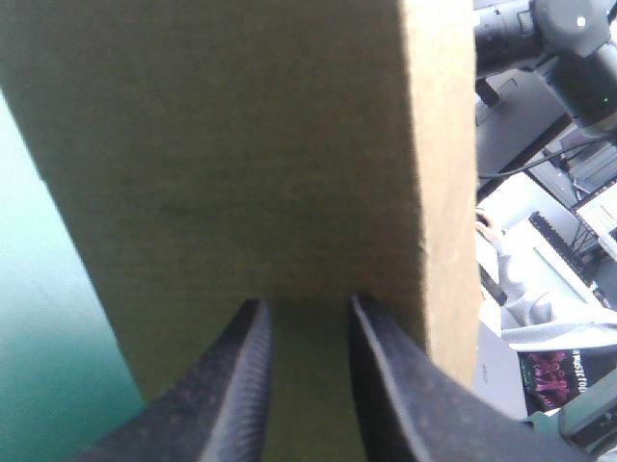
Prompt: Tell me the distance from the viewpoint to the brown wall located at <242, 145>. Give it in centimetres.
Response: 10.8 centimetres.

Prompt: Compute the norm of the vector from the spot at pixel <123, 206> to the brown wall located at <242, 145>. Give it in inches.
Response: 1.6 inches.

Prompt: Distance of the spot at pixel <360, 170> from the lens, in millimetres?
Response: 103 millimetres.

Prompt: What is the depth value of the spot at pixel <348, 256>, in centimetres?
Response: 11.3 centimetres.

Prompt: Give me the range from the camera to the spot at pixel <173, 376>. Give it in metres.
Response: 0.148 metres.

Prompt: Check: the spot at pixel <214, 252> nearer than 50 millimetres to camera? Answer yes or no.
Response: No.

